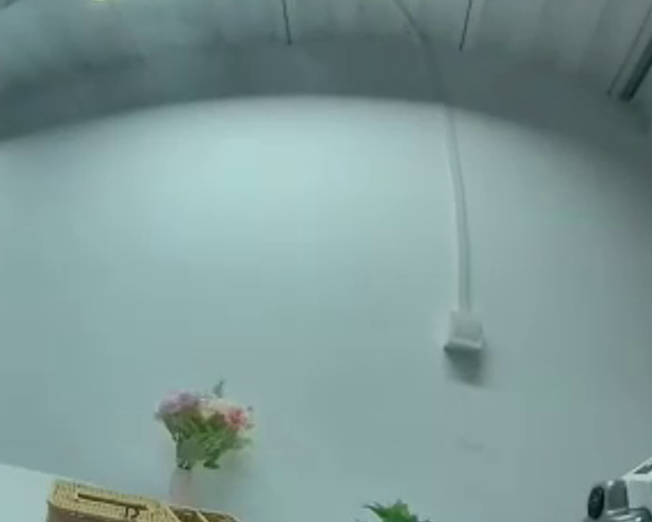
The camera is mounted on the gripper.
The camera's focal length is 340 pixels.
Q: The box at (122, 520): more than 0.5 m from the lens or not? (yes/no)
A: No.
